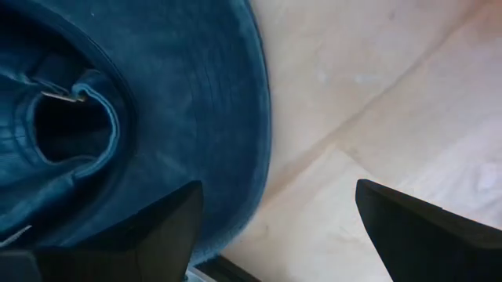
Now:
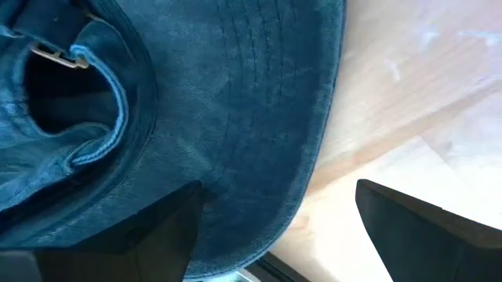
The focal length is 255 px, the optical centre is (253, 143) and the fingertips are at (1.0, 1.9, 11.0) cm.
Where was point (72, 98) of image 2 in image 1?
[66, 136]
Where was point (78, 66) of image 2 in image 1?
[77, 100]
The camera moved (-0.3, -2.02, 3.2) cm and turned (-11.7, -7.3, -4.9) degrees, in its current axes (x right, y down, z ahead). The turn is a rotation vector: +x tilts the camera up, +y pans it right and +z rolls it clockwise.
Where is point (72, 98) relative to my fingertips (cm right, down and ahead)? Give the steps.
Same point in image 1: (66, 136)
Lens distortion: small
Without the rotation = (66, 136) rotated by (11.7, 7.3, 4.9) degrees = (110, 71)
Disparity in x = 110 - 72 = 38 px
Pixels from centre = 110 - 253 = -143 px
Depth = (focal length × move right - pixels from centre × move ahead) / disparity = (255 × (-0.3) - (-143) × 3.2) / 38 = (-76.5 - (-457.6)) / 38 = 381.1 / 38 = 10.0 cm
Right of the camera = (x - centre x) × depth / focal length = (72 - 253) × 10.0 / 255 = -7.1 cm
Down from the camera = (y - centre y) × depth / focal length = (98 - 143) × 10.0 / 255 = -1.8 cm
Offset = (right, down, depth) - fingertips = (-7.1, -1.8, 10.0) - (1.0, 1.9, 11.0) = (-8.1, -3.7, -1.0) cm
Between the fingers? no
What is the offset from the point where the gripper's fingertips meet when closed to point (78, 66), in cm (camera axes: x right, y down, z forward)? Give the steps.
Same point in image 1: (77, 100)
Lens distortion: small
Without the rotation = (77, 100) rotated by (11.7, 7.3, 4.9) degrees = (119, 36)
Disparity in x = 119 - 78 = 41 px
Pixels from centre = 119 - 253 = -134 px
Depth = (focal length × move right - pixels from centre × move ahead) / disparity = (255 × (-0.3) - (-134) × 3.2) / 41 = (-76.5 - (-428.8)) / 41 = 352.3 / 41 = 8.6 cm
Right of the camera = (x - centre x) × depth / focal length = (78 - 253) × 8.6 / 255 = -5.9 cm
Down from the camera = (y - centre y) × depth / focal length = (66 - 143) × 8.6 / 255 = -2.6 cm
Offset = (right, down, depth) - fingertips = (-5.9, -2.6, 8.6) - (1.0, 1.9, 11.0) = (-6.9, -4.5, -2.4) cm
Between the fingers? no
